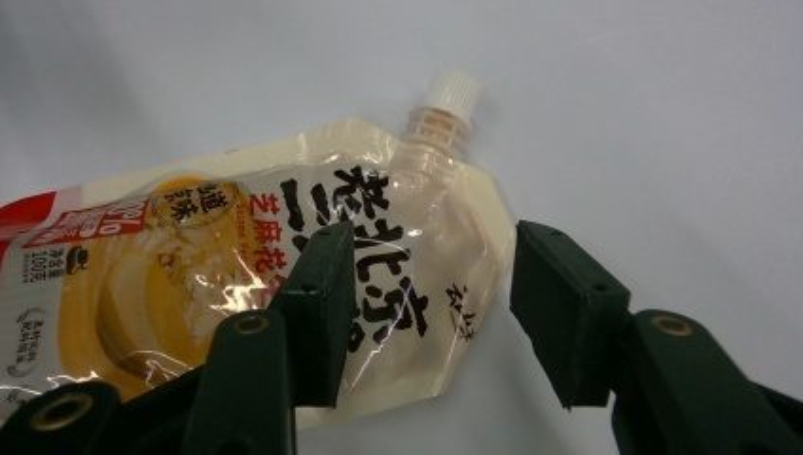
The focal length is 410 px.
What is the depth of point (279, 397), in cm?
5.2
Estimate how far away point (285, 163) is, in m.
0.144
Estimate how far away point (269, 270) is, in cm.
11.6
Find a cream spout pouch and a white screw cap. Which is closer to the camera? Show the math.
Cream spout pouch: at (154, 251), depth ≈ 11.4 cm
White screw cap: at (453, 91), depth ≈ 13.5 cm
Comparison: 11.4 < 13.5
Answer: cream spout pouch
